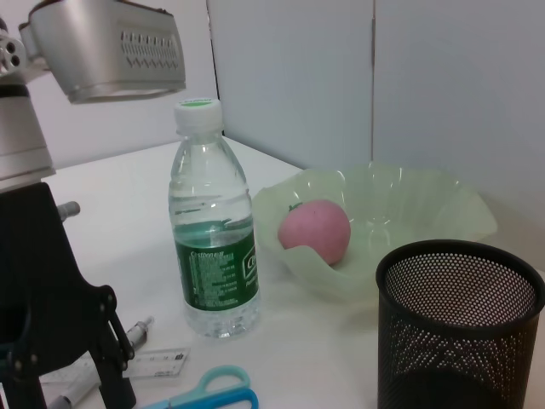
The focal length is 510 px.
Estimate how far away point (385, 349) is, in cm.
27.4
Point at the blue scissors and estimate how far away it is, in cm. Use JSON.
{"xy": [197, 395], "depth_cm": 33.7}
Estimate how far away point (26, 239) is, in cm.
24.7
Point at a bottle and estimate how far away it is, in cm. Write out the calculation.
Position in the image: (209, 196)
Edges: (200, 98), (221, 337)
Apparent span = sqrt((221 - 200)^2 + (337 - 98)^2) = 240 px
Actual span: about 17.8 cm
Distance = focal length * actual span / apparent span = 510 * 17.8 / 240 = 37.8 cm
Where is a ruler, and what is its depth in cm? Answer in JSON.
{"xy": [165, 362], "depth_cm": 37.6}
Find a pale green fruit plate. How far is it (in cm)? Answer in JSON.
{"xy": [396, 206], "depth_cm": 53.5}
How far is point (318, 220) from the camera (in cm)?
45.2
